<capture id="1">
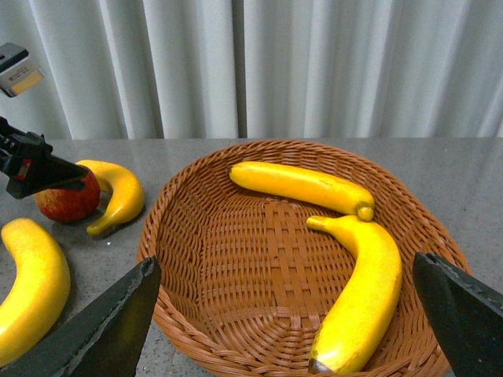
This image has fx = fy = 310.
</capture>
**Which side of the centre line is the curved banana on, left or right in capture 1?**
Left

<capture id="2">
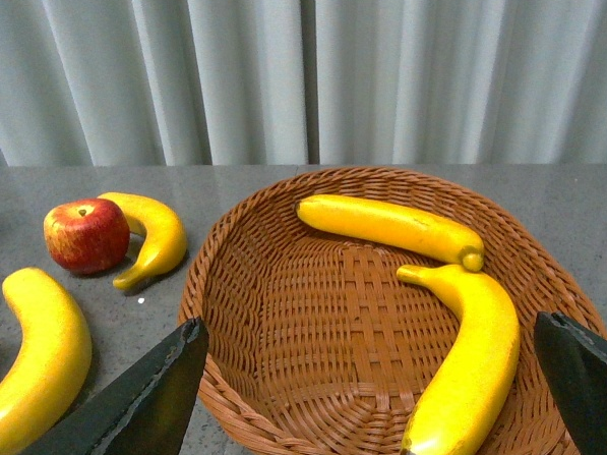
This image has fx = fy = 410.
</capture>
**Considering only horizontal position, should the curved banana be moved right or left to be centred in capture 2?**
Right

